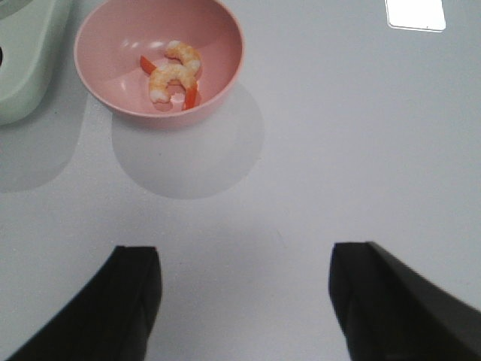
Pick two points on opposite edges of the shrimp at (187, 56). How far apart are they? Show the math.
Real size ≈ 3.6 cm
Opposite edges: (168, 44), (200, 65)
Size in pixels = √((200 − 168)² + (65 − 44)²) = 38 px
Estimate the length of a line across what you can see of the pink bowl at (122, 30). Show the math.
Real size ≈ 12.7 cm
Opposite edges: (75, 63), (241, 63)
Size in pixels = 241 − 75 = 166 px
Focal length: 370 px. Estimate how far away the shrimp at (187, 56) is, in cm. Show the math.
Distance from the camera = focal length × real size / size in pixels = 370 × 3.6 / 38 = 35.1 cm
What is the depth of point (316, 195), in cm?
32.0
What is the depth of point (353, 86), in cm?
36.8
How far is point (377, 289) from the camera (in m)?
0.090
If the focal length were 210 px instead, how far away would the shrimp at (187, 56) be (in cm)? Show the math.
Distance from the camera = focal length × real size / size in pixels = 210 × 3.6 / 38 = 19.9 cm
